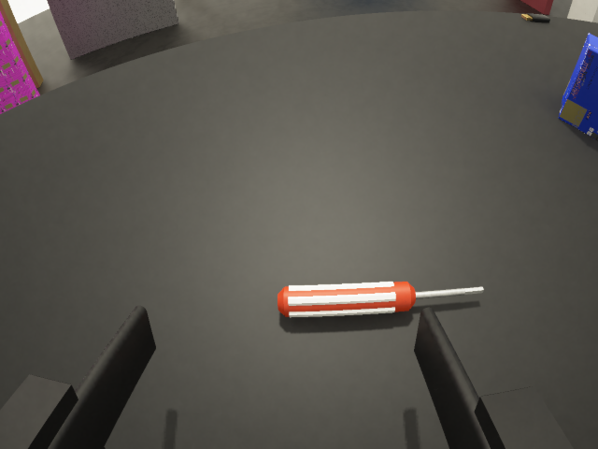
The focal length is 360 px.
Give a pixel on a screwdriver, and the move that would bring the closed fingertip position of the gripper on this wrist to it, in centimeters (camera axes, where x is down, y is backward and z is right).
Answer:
(356, 298), offset (-0.5, -3.3, 3.0)

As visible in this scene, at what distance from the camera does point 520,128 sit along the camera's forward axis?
0.234 meters

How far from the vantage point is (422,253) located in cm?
17.6

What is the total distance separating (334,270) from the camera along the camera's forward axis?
0.570ft

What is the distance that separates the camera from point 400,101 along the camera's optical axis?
9.99 inches

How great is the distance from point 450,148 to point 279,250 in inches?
5.23

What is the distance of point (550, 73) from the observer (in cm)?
28.9

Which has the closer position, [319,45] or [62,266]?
[62,266]

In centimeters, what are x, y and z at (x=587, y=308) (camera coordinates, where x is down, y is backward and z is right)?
(4.5, -14.8, 15.5)

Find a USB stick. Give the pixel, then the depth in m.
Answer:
(535, 18), 0.371 m

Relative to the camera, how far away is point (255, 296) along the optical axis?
16.8 cm

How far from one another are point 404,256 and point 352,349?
0.055 m

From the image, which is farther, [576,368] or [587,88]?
[587,88]

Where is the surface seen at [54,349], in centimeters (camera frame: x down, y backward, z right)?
(6.5, -15.2, -12.9)

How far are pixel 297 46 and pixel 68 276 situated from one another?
274mm

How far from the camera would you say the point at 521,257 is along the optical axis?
170 millimetres

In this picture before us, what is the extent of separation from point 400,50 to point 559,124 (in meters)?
0.159

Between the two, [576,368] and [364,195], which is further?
[364,195]

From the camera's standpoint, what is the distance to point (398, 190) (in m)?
0.202
